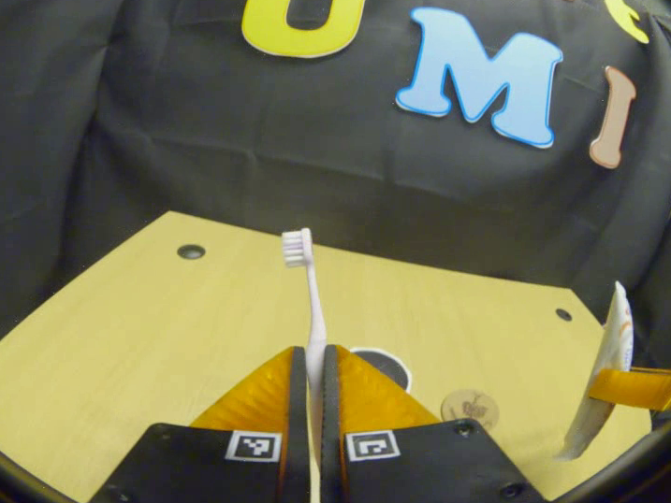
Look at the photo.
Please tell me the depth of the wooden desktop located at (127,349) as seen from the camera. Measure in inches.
12 in
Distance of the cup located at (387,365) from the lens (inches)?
12 in
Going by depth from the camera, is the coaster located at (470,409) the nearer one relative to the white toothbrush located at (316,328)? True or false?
False
